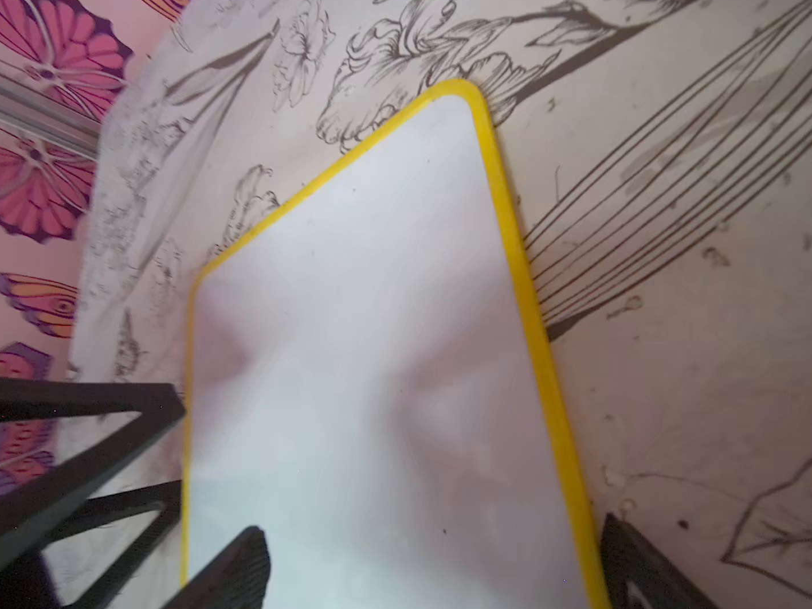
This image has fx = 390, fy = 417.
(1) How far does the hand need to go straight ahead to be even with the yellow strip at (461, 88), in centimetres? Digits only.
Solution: 11.1
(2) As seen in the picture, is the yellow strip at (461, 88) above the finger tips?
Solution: yes
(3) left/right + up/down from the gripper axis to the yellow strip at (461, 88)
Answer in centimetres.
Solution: 0.9 to the right / 9.9 up
